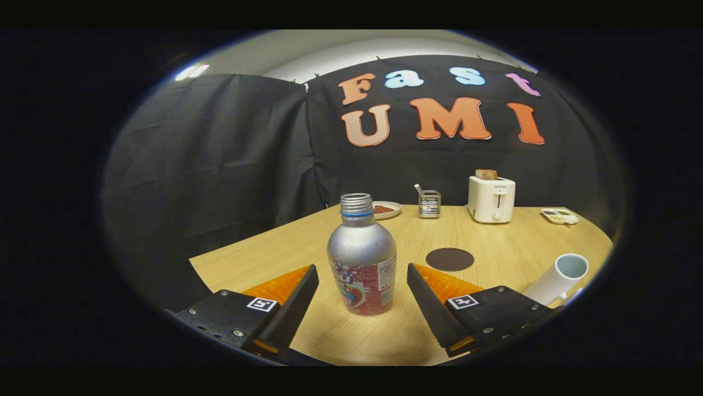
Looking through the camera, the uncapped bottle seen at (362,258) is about 0.158 m away.
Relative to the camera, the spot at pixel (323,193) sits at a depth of 1.206 m.
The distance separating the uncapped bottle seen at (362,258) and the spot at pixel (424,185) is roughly 0.799 m.
